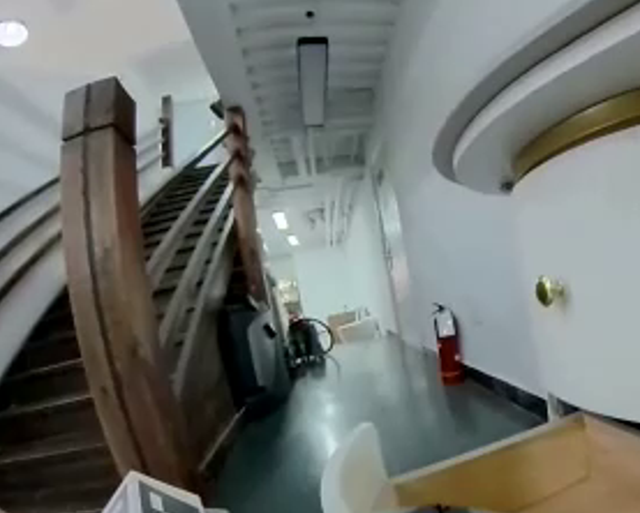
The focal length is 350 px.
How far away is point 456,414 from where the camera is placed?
1339 millimetres

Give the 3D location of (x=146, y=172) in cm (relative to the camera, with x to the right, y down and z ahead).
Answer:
(-202.3, -100.1, 427.9)

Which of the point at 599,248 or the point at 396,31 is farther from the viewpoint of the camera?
the point at 396,31

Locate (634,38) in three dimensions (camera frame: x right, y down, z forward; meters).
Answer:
(0.148, -0.130, 0.129)

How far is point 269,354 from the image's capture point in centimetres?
231.0

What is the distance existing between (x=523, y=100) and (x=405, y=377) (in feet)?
7.30

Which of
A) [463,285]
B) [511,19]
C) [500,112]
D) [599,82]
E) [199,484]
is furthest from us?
[463,285]

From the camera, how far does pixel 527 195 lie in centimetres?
28.6

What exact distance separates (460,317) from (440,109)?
1167mm

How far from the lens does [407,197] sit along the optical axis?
2.71m

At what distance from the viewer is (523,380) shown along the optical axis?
1183mm

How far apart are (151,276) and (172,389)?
37.8 centimetres

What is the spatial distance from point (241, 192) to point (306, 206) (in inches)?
77.29

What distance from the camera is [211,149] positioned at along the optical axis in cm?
219.5

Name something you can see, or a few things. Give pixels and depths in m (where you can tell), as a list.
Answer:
- open drawer [574,479]: 0.313 m
- wooden staircase [112,310]

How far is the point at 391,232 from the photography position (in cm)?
343.7

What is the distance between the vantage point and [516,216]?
1.050 ft

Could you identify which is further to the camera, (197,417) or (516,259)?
(197,417)
